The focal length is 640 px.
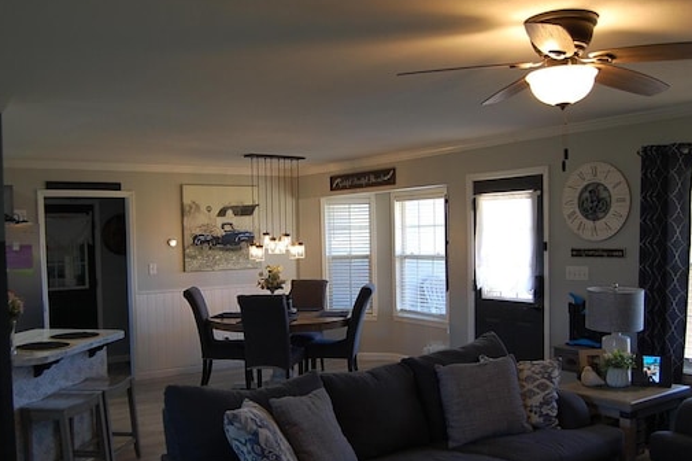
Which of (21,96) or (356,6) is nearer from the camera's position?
(356,6)

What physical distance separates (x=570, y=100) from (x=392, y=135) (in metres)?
3.09

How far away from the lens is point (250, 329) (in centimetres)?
558

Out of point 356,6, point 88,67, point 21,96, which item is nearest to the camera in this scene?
point 356,6

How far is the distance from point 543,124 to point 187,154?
337cm

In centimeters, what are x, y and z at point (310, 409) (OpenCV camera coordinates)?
(-16, 81, 284)

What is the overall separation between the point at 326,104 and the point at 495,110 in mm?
1258

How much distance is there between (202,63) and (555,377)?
2590 mm

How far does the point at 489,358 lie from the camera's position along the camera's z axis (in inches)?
149

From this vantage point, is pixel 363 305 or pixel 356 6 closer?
pixel 356 6

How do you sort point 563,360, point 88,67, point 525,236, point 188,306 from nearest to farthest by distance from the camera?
point 88,67
point 563,360
point 525,236
point 188,306

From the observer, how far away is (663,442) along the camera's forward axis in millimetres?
3611

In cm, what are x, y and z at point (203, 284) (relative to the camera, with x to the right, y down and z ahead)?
(-169, 64, 747)

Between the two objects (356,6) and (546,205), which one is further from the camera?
(546,205)

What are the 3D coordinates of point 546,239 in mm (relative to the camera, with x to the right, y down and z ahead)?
(1713, 79, 5580)

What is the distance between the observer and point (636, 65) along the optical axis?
346cm

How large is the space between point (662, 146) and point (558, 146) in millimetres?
905

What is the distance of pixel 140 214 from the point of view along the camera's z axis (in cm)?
708

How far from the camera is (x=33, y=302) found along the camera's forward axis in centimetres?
620

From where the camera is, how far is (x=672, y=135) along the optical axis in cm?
474

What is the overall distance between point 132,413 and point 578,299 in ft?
11.7

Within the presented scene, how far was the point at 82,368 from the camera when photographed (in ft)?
14.8

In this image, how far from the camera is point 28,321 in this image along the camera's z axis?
242 inches
